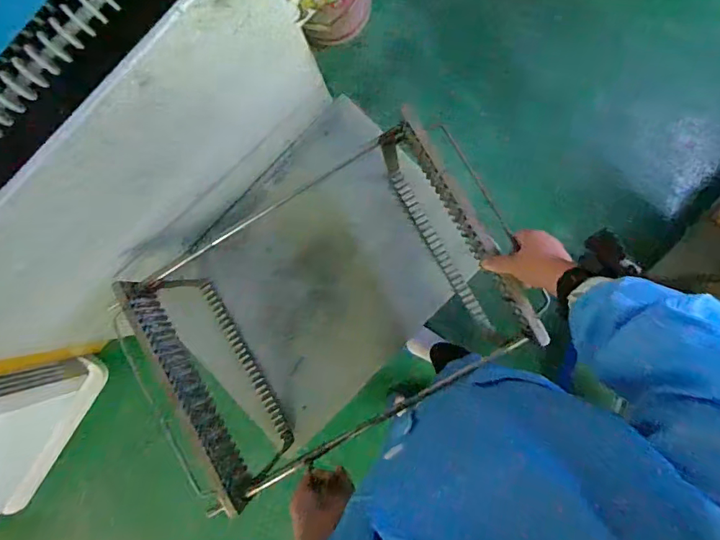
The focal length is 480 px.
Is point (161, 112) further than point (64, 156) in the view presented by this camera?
Yes

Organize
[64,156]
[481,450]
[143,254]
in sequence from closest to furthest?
[64,156] < [481,450] < [143,254]

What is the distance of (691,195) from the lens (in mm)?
1416

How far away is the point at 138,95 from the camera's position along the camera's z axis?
580 millimetres

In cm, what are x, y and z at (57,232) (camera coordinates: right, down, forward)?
(-41.6, -5.2, 66.4)

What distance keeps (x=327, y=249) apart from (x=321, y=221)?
2.40 inches

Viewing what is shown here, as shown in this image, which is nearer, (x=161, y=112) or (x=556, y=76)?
(x=161, y=112)

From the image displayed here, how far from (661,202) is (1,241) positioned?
5.310ft

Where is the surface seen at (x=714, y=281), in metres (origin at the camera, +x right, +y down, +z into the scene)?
(1.029, 0.033, 1.402)

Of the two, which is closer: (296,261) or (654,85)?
(296,261)

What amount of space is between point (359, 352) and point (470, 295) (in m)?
0.252

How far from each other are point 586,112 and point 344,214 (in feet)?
3.354

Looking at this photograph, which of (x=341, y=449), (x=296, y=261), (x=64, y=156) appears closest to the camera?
(x=64, y=156)

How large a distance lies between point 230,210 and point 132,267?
224mm

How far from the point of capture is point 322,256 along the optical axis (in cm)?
101.3

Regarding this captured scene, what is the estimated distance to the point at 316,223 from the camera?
101.3cm

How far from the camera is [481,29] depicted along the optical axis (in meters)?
1.648

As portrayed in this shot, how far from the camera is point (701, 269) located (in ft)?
4.737

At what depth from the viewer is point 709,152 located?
4.516 feet

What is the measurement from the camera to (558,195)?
1643 mm

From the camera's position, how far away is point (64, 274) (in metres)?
0.754

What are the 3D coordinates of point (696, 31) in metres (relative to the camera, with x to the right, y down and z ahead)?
(0.970, -0.687, 1.393)

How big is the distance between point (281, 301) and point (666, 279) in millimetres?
1247
